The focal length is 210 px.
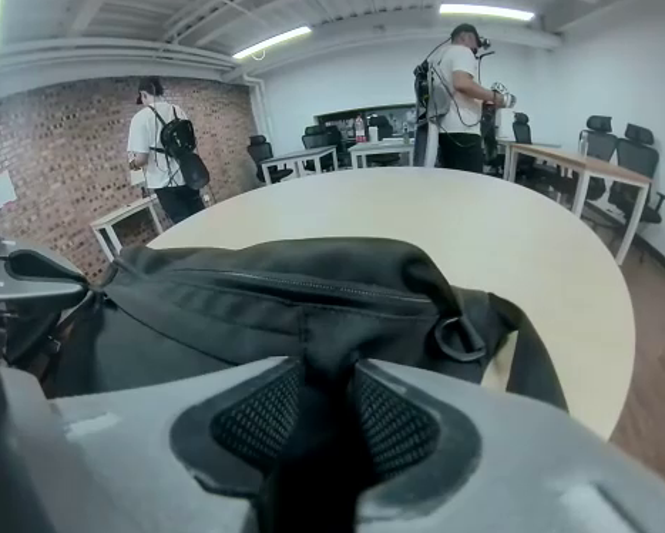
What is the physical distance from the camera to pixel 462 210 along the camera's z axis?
1.339 ft

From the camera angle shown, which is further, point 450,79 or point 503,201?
point 450,79

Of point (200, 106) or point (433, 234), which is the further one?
point (200, 106)

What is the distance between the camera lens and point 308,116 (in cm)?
381.1

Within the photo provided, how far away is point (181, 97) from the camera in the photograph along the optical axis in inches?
89.38

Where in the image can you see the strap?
(541, 371)

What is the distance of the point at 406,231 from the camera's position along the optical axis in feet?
1.217

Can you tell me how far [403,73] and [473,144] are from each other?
325.2 cm

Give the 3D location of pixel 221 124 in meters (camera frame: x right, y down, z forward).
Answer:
(-1.993, -2.509, 3.121)

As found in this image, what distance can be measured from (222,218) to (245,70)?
13.728 ft

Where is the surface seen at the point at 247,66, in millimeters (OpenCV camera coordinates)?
(-1513, -3502, 2740)

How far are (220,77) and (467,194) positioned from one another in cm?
456.4

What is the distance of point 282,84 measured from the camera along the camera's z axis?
11.295 ft

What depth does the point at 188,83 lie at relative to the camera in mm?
2298

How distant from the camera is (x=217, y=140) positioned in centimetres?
311.8

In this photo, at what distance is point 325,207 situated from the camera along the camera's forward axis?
0.520 m

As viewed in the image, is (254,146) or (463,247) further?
(254,146)

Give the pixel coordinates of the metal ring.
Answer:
(460, 338)

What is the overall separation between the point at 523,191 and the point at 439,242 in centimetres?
37.7

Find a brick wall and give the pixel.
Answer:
(57,127)
